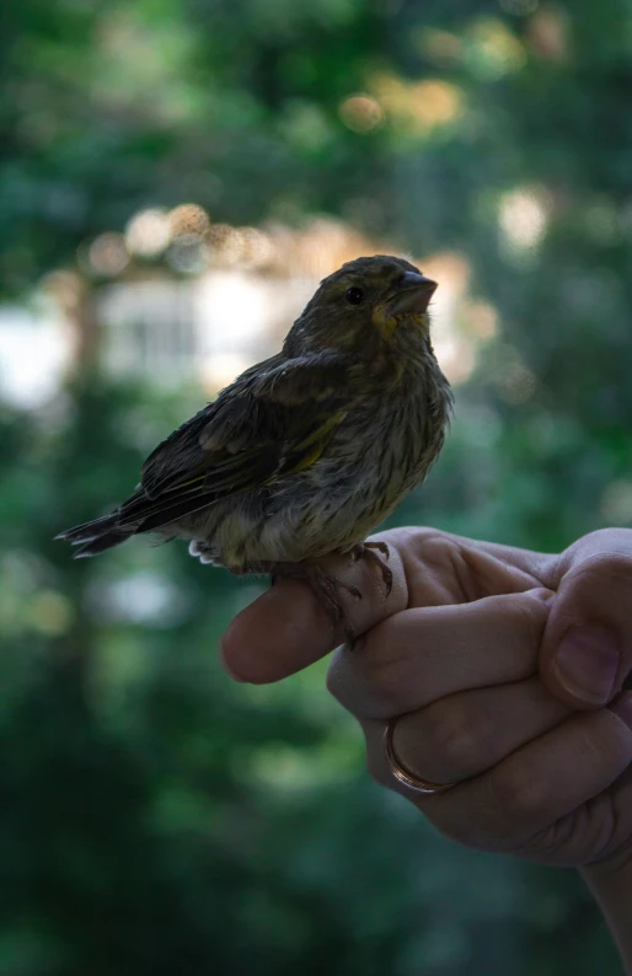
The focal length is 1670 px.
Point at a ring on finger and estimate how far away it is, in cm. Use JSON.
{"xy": [405, 772], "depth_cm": 39.2}
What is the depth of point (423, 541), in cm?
43.9
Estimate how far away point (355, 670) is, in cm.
39.0
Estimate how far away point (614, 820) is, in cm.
40.6
